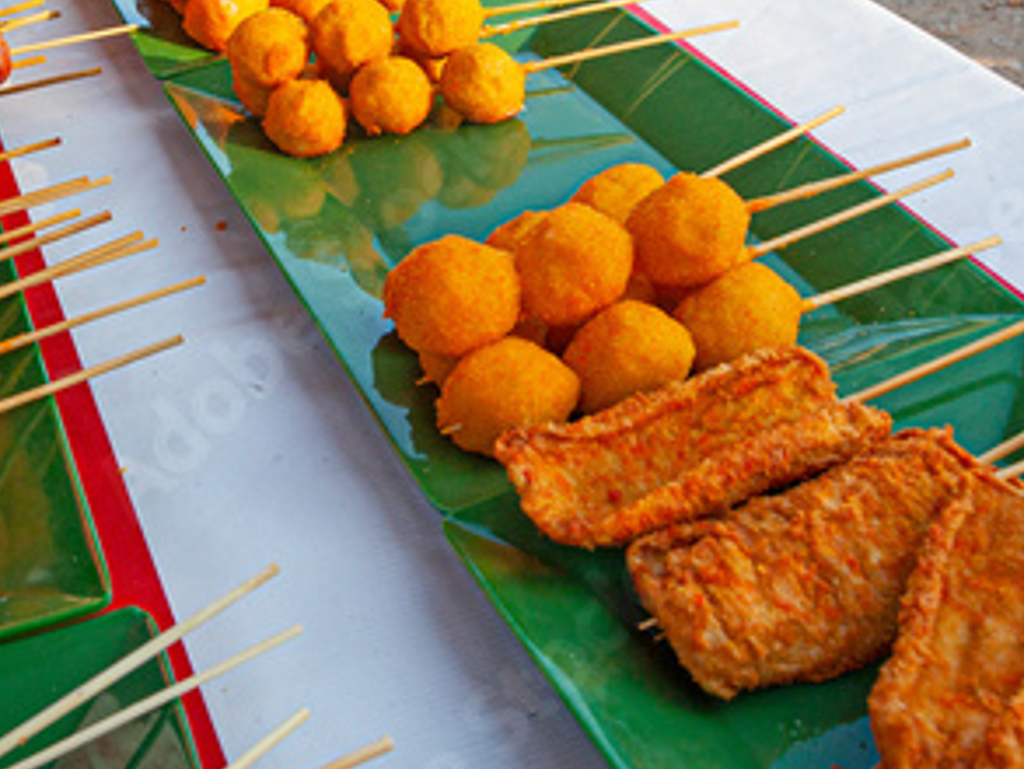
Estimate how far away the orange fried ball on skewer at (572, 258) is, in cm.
41.3
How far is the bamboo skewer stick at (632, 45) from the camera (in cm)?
55.7
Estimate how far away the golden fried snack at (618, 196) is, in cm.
45.9
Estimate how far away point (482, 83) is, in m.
0.529
